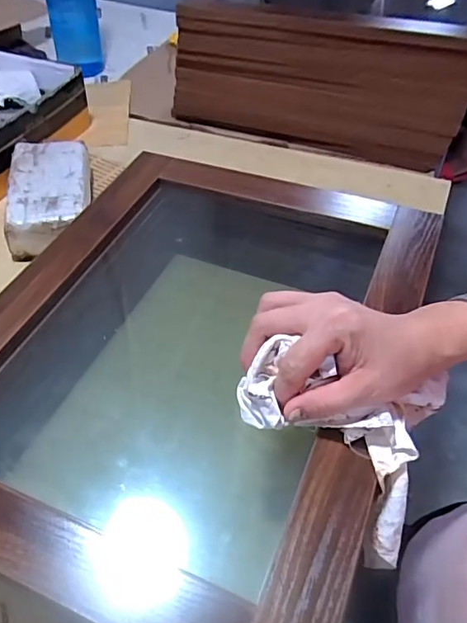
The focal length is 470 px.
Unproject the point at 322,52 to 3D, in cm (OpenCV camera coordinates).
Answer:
(12.7, -38.2, 80.2)

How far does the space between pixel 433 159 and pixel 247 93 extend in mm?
326

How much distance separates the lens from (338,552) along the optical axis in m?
0.271

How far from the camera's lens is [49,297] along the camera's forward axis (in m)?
0.414

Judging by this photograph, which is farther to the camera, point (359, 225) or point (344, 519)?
point (359, 225)

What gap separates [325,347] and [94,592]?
0.675ft

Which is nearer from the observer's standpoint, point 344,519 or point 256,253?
point 344,519

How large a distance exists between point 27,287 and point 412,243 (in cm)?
36.7

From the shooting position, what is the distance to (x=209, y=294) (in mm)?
578

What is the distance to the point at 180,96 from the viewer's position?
0.934 metres

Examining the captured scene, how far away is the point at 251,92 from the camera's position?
883 millimetres

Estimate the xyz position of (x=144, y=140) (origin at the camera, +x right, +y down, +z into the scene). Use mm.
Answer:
(-166, -303, 906)

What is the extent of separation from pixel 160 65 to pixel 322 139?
477 mm

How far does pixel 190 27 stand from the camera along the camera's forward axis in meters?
0.844

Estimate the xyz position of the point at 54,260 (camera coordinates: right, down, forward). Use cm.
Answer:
(-17.2, -4.7, 44.9)

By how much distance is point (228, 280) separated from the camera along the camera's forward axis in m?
0.602

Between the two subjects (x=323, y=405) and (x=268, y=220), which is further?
(x=268, y=220)

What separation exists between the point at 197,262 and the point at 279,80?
41.5cm

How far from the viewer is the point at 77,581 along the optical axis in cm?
25.2

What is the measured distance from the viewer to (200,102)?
3.025 ft

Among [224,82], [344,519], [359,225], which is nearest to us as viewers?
[344,519]

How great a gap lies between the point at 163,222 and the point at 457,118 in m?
0.514

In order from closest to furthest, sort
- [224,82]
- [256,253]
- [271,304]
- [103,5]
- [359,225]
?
1. [271,304]
2. [359,225]
3. [256,253]
4. [224,82]
5. [103,5]
